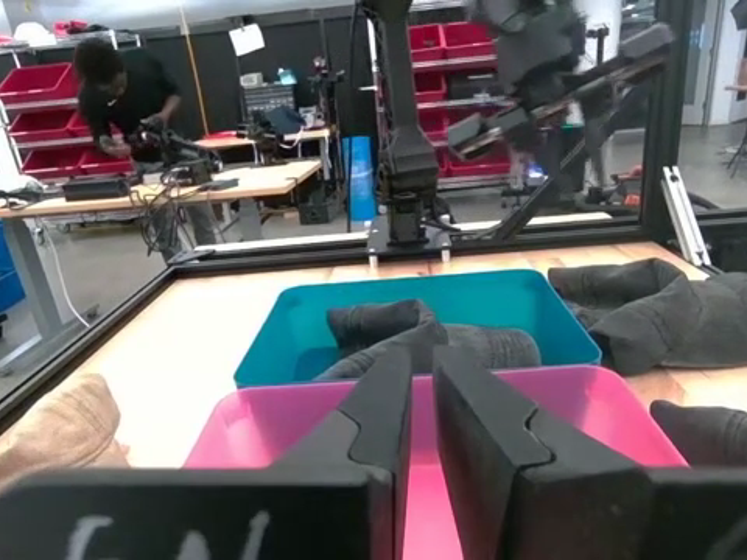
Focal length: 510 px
Q1. To reach the pink tray @ (265, 417), which way would the cloth @ (662, 319) need to slide across the image, right or left?
Options: right | left
A1. left

Q2. Quick one: in the image, is the pink tray @ (265, 417) down or up from the cloth @ (662, 319)?
Options: up | down
A2. down

Q3. i'm wondering: would 380mm forward leave the fingertips short of the pink tray @ (265, 417)?
Options: No | Yes
A3. No

